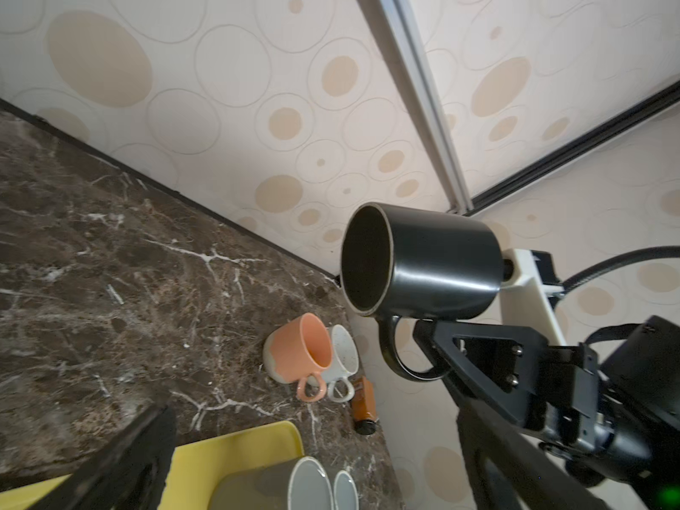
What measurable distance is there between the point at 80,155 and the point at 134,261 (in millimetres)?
153

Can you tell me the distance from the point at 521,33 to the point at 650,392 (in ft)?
1.63

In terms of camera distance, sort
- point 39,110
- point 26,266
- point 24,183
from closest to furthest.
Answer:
point 26,266, point 24,183, point 39,110

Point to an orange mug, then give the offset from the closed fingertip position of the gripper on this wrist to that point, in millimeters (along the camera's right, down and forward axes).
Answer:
(301, 349), offset (-52, 84, 342)

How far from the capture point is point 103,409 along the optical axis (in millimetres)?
261

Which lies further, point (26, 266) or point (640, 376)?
point (26, 266)

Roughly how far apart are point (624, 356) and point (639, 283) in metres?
0.55

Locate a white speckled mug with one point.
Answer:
(343, 359)

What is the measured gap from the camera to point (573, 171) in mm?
755

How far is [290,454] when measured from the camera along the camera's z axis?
43.2cm

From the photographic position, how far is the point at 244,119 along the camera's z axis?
454mm

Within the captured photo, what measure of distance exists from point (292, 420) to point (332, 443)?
0.12 metres

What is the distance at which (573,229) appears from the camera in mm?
720

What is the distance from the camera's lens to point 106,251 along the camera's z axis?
0.33 m

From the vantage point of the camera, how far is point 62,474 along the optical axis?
21.9 cm

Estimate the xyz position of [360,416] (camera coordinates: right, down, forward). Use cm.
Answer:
(4.2, 32.8, 62.6)

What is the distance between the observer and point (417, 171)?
0.68 meters

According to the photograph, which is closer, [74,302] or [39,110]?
[74,302]

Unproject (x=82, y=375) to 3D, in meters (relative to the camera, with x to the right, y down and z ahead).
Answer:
(-0.251, 0.110, 0.258)
